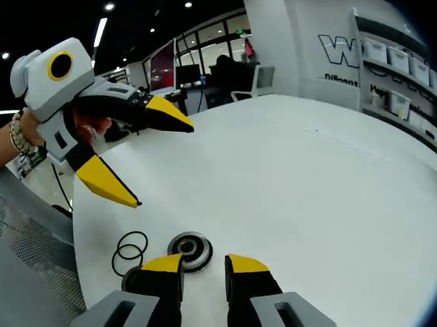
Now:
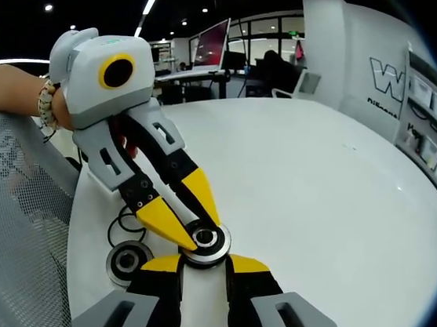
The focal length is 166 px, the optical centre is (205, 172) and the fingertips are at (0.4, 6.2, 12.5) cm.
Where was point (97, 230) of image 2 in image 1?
[102, 264]
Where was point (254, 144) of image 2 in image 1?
[220, 155]
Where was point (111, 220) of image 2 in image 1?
[112, 254]
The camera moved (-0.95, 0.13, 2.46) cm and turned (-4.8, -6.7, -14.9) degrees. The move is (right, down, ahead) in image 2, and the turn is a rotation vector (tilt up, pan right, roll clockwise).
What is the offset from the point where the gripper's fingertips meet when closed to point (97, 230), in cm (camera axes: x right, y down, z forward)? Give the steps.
Match in image 1: (102, 264)
Lens distortion: too large to triangulate
Depth by eye ~ 14.3 cm
Right of the camera ~ -11.5 cm
Down from the camera ~ 6.2 cm
Offset = (right, down, depth) - fingertips = (-11.5, 6.2, 14.3) - (0.4, 6.2, 12.5) = (-11.9, 0.0, 1.8) cm
Between the fingers? no
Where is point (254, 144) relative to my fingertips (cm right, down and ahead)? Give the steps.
Match in image 1: (220, 155)
Lens distortion: small
With the camera's turn undone = (220, 155) rotated by (4.8, 6.7, 14.9) degrees = (246, 148)
Shift in x = 246 - 254 = -8 px, too small to triangulate
Depth by eye ~ 29.3 cm
Right of the camera ~ 9.1 cm
Down from the camera ~ -5.2 cm
Offset = (right, down, depth) - fingertips = (9.1, -5.2, 29.3) - (0.4, 6.2, 12.5) = (8.7, -11.4, 16.8) cm
Between the fingers? no
